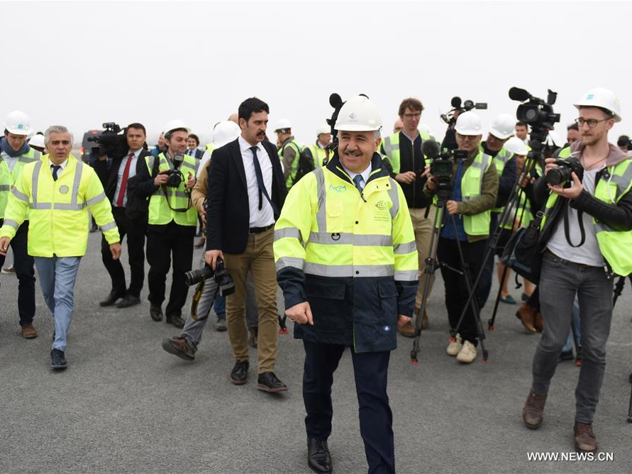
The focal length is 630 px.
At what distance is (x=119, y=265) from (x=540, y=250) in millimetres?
4586

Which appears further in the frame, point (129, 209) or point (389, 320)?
point (129, 209)

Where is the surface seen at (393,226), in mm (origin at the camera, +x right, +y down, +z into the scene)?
(404, -57, 3286)

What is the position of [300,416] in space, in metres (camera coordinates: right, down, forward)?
(-0.10, 1.20, 4.23)

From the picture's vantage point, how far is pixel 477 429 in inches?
161

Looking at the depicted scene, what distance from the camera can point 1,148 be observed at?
629cm

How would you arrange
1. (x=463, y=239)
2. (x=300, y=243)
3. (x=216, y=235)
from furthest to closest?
(x=463, y=239), (x=216, y=235), (x=300, y=243)

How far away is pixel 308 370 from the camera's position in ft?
11.4

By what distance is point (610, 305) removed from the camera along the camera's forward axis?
386 cm

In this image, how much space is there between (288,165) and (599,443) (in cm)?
634

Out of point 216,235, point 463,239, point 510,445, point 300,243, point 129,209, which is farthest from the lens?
point 129,209

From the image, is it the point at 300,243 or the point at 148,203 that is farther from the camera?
the point at 148,203

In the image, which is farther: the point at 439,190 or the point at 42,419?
the point at 439,190

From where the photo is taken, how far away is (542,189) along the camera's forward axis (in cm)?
406

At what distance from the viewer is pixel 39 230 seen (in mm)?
5078

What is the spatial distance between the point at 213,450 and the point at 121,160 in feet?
14.0

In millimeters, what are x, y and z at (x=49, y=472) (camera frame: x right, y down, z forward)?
(-1440, 1273, 3401)

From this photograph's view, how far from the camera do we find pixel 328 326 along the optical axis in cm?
321

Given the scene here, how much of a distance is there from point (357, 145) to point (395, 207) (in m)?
0.38

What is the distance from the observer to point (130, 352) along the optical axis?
5483mm

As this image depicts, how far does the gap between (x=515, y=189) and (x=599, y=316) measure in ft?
4.31

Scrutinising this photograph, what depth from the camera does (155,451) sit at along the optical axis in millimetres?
3677

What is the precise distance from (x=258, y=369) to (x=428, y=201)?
2548 mm
